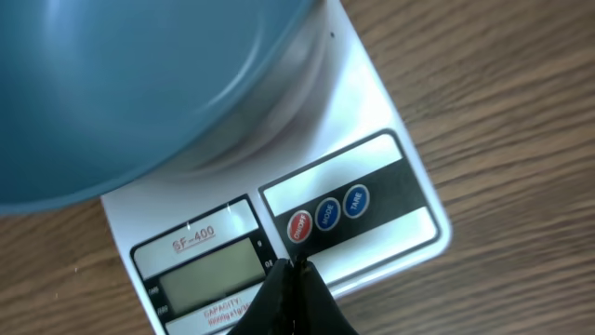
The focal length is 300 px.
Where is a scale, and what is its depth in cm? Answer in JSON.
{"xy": [327, 199], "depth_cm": 14.0}
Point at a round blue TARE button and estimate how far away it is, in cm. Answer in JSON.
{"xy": [356, 201], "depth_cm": 13.8}
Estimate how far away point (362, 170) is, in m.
0.138
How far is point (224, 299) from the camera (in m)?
0.145
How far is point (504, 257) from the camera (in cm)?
14.4
